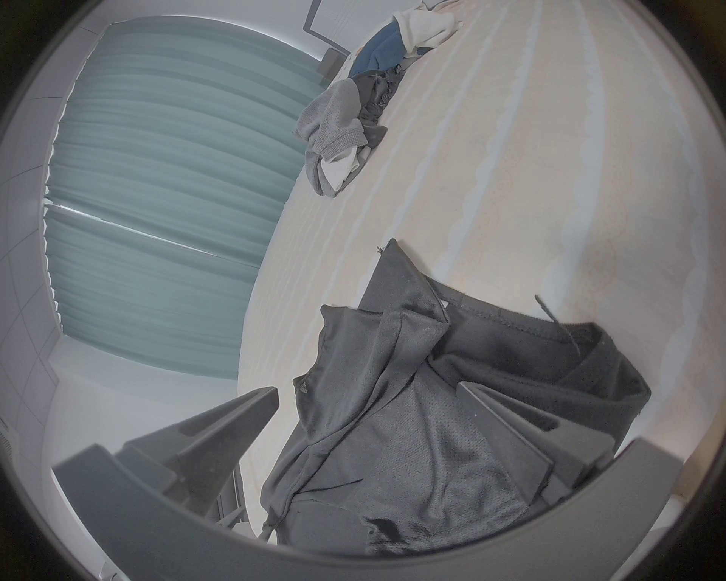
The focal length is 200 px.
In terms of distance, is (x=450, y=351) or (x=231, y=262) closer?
(x=450, y=351)

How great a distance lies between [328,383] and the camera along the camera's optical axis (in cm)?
21.6

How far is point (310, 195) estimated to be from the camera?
0.581 metres

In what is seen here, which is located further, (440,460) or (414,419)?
(414,419)

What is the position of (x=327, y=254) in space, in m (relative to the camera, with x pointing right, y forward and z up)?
(-0.060, 0.329, 0.062)

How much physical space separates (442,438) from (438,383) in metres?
0.036

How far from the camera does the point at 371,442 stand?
0.147m

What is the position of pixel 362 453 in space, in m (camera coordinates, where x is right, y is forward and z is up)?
(0.000, 0.151, -0.152)

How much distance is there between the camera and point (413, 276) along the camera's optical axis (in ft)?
0.486

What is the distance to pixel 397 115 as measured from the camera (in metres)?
0.265

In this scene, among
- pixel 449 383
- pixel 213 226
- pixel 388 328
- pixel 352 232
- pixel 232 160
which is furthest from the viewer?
pixel 213 226

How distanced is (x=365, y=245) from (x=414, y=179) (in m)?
0.097

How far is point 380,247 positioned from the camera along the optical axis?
0.214 m

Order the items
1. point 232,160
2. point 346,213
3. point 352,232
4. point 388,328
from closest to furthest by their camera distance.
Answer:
point 388,328, point 352,232, point 346,213, point 232,160

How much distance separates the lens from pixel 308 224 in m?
0.479

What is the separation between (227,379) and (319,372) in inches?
102.13

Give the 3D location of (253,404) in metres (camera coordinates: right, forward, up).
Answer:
(-0.046, 0.069, -0.048)

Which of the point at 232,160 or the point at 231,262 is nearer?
the point at 232,160

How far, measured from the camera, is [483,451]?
79mm

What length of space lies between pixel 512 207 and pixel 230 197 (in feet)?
5.209

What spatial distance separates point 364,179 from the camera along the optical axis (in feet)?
0.953

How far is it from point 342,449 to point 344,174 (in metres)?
0.402

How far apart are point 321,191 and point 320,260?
19.7cm
